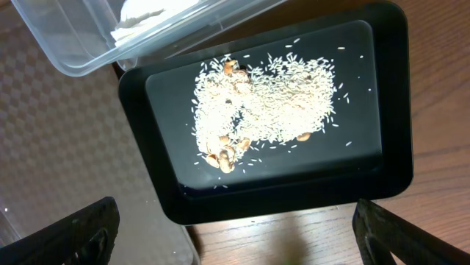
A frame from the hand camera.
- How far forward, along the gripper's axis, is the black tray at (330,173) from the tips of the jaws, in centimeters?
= 16.7
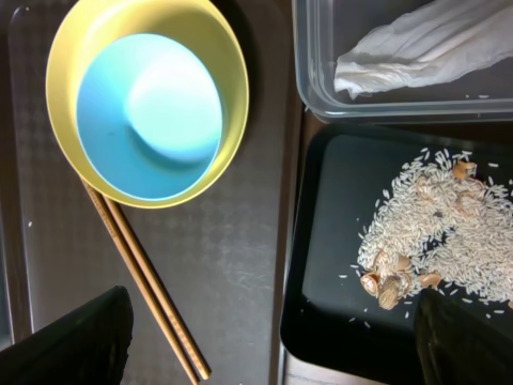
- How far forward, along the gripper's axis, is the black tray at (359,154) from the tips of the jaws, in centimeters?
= 18.7
